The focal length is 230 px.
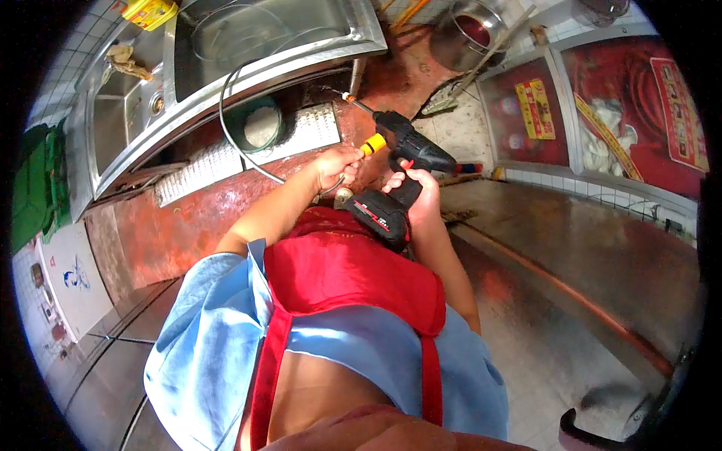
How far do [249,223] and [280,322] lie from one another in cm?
20.3

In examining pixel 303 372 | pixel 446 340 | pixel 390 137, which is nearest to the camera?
pixel 303 372

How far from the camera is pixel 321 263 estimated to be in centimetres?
24.3

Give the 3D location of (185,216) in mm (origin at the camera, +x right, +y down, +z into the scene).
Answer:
(-1125, -87, 1139)

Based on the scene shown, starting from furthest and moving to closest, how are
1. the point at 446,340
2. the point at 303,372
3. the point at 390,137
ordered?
the point at 390,137
the point at 446,340
the point at 303,372

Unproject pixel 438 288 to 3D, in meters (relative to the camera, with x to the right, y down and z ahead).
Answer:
(0.097, 0.076, 0.280)

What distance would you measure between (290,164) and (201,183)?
61.0cm

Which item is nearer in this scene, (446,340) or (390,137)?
(446,340)

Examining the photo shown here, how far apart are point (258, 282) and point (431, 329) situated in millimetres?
175

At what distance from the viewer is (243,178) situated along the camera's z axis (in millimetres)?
1187

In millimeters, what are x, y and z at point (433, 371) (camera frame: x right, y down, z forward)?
(66, 133, 180)

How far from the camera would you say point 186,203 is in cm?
111.8

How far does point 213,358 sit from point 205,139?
1415mm

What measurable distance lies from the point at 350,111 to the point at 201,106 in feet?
2.78

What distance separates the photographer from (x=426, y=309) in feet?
0.75

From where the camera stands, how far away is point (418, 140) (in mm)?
405

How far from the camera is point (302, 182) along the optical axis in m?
0.40

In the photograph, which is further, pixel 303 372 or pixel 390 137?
pixel 390 137

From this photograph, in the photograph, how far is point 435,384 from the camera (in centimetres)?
16.9

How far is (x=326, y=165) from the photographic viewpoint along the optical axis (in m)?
0.42

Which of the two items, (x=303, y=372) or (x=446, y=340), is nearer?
(x=303, y=372)

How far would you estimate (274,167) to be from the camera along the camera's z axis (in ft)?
3.84

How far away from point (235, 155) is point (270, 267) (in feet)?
3.96
